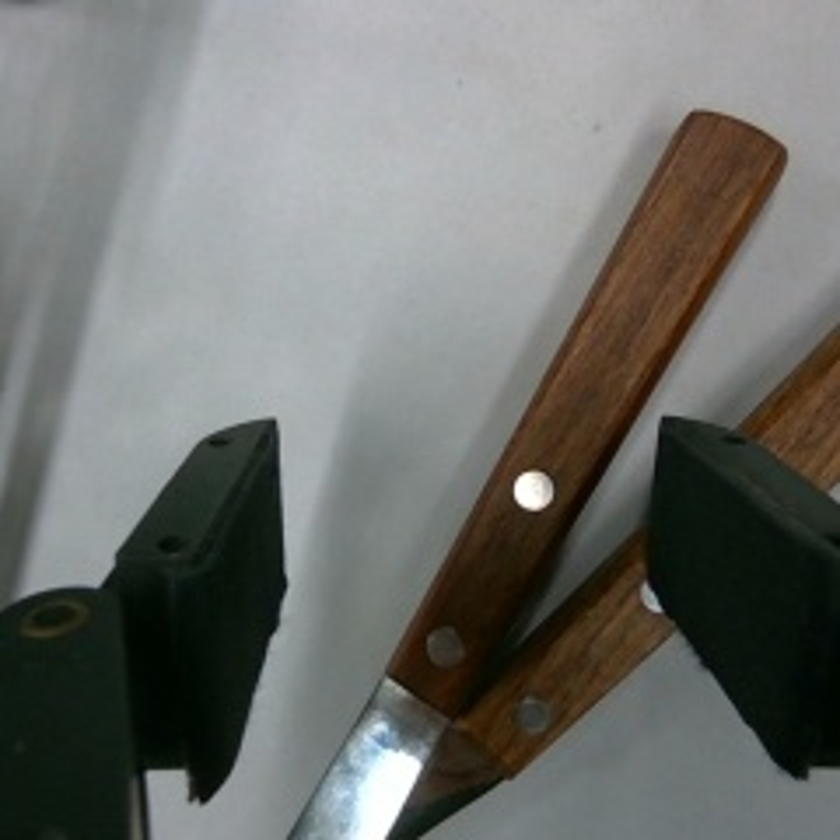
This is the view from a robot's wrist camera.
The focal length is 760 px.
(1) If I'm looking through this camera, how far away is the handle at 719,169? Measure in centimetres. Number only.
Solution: 10.8
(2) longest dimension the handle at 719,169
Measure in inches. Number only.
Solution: 3.8
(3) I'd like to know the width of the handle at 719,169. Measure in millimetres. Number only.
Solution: 13
